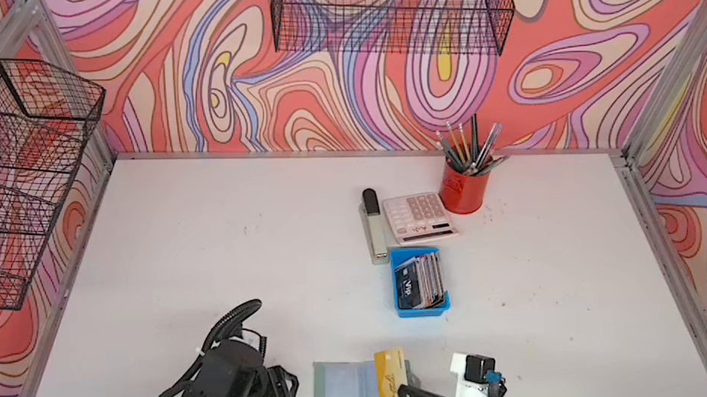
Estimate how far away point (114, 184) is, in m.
1.204
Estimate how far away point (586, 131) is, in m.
1.263
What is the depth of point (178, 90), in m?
1.150
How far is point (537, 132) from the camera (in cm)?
126.2
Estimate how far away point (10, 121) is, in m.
0.778
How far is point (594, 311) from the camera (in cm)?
99.4
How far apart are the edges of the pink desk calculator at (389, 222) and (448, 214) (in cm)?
12.0
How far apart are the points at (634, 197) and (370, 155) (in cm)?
58.7
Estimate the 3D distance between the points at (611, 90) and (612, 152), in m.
0.175
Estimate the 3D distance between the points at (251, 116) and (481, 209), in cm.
53.4
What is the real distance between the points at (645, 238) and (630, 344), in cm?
25.3
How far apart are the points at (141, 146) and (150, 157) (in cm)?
3.0
